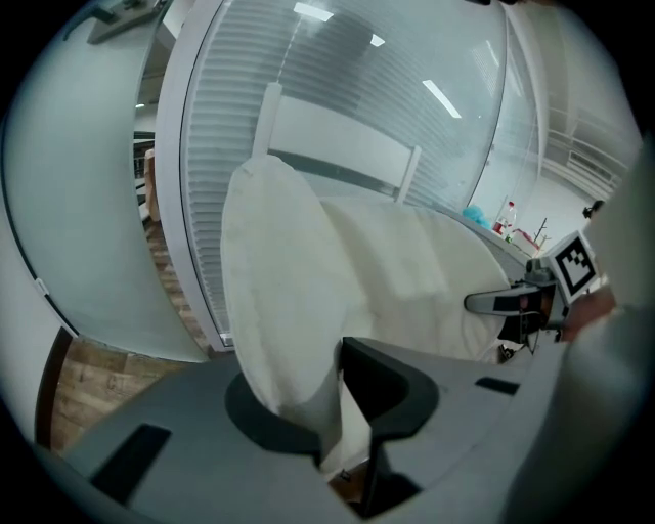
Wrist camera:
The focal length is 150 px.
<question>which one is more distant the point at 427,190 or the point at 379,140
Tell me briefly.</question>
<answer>The point at 427,190, it's more distant.</answer>
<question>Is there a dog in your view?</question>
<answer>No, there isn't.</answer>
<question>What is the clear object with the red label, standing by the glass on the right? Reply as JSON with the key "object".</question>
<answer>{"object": "bottle"}</answer>
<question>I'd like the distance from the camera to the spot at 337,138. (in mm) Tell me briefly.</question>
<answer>Depth: 250 mm.</answer>
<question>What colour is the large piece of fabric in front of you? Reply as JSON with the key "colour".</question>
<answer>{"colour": "white"}</answer>
